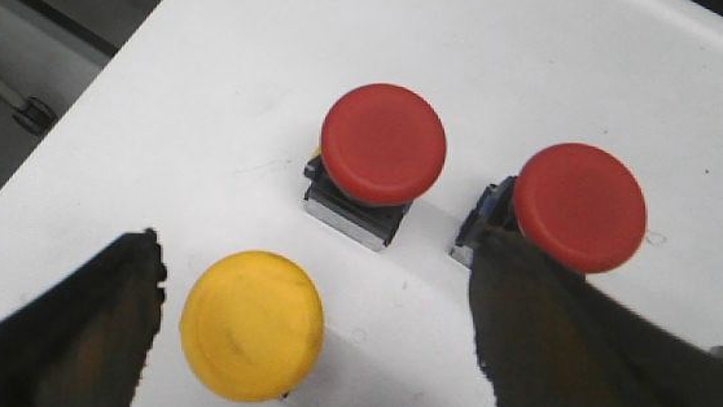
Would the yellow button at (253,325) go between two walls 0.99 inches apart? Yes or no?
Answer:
no
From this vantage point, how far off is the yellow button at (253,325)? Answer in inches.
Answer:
6.7 inches
